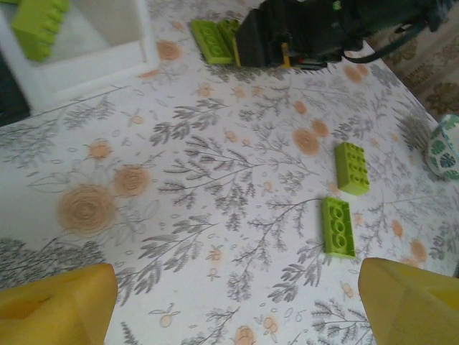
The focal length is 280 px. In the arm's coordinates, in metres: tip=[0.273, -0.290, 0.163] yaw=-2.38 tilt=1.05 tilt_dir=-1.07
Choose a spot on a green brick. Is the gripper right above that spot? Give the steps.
Green brick: pixel (349, 156)
Spot straight below the gripper: (157, 311)
Offset right in the image ≈ 0.209 m
Offset up in the image ≈ 0.177 m
Image right, in the arm's axes = (cos(yaw), sin(yaw)) = (cos(-2.38), sin(-2.38)) = (-0.724, -0.690)
Image up, in the arm's axes = (-sin(yaw), cos(yaw)) = (0.690, -0.724)
Move = offset right × image right + offset up × image up = 0.209 × (-0.724, -0.690) + 0.177 × (0.690, -0.724) = (-0.029, -0.272) m
Target = tip + move = (0.273, -0.290) + (-0.029, -0.272) = (0.244, -0.562) m
Length of the move = √((-0.029)² + (-0.272)²) = 0.274 m
Lined up (within 0.02 m)? 0.274 ≥ 0.02, so no
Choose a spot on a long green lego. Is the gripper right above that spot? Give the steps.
Long green lego: pixel (211, 42)
Spot straight below the gripper: (157, 311)
Offset right in the image ≈ 0.022 m
Offset up in the image ≈ 0.298 m
Image right, in the arm's axes = (cos(yaw), sin(yaw)) = (cos(-2.38), sin(-2.38)) = (-0.724, -0.690)
Image up, in the arm's axes = (-sin(yaw), cos(yaw)) = (0.690, -0.724)
Move = offset right × image right + offset up × image up = 0.022 × (-0.724, -0.690) + 0.298 × (0.690, -0.724) = (0.190, -0.231) m
Target = tip + move = (0.273, -0.290) + (0.190, -0.231) = (0.463, -0.521) m
Length of the move = √(0.190² + (-0.231)²) = 0.299 m
Lined up (within 0.02 m)? 0.299 ≥ 0.02, so no
